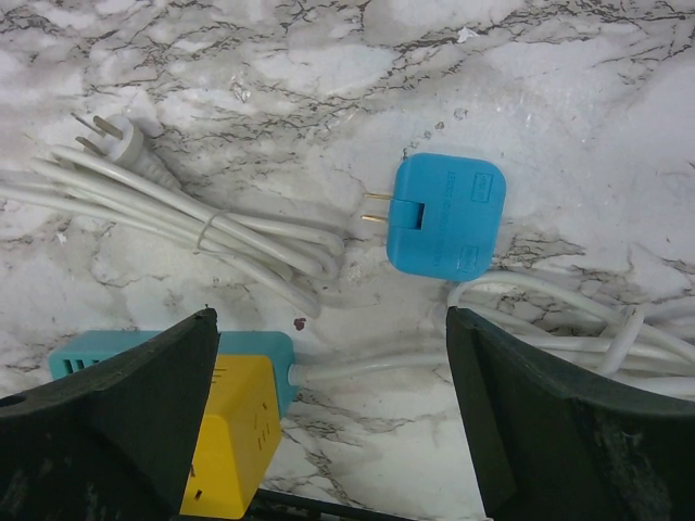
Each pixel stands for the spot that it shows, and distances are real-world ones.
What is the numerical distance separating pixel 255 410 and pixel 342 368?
2.72 inches

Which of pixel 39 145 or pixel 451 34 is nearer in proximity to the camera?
pixel 451 34

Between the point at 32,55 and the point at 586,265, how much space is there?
34.5 centimetres

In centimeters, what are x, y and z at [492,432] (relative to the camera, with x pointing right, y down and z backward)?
(3.5, 4.1, -10.3)

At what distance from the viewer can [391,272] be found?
25.3cm

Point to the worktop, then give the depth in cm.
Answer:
(608, 130), 21.3 cm

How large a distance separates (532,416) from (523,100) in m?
0.184

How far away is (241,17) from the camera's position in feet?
0.744

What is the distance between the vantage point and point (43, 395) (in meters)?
0.078

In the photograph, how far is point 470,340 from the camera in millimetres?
120

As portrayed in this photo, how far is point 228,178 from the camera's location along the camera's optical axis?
253mm

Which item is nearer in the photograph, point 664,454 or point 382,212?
point 664,454

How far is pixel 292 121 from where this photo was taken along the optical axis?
0.780 feet

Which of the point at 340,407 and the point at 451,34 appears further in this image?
the point at 340,407

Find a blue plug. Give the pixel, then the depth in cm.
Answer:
[444, 217], 22.2 cm

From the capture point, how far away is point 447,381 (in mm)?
267

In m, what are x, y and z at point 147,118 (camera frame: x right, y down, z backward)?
(-0.121, -0.086, -0.251)

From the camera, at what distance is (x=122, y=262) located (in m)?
0.281

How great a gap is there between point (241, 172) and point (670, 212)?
0.234 m
